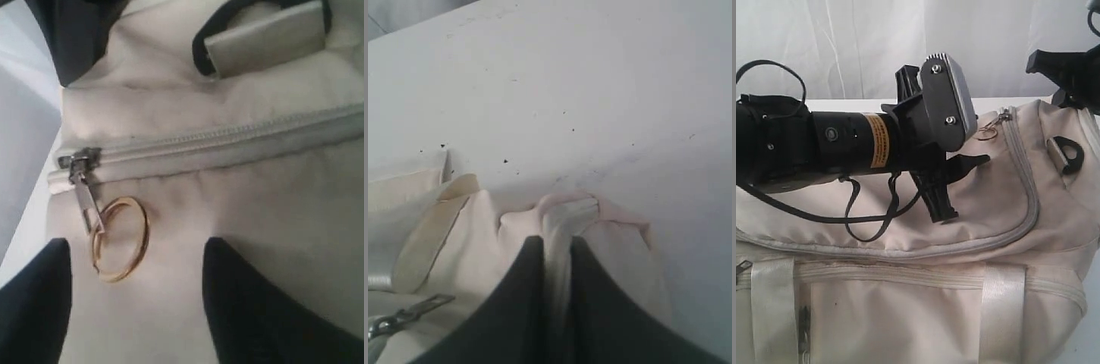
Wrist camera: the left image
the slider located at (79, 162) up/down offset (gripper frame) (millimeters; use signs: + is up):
+22
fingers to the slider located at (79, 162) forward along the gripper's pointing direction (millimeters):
35
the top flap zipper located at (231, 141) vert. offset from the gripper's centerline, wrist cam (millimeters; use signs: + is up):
+36
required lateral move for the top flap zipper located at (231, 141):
right
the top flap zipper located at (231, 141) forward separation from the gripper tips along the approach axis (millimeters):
16
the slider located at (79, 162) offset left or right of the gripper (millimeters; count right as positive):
-22
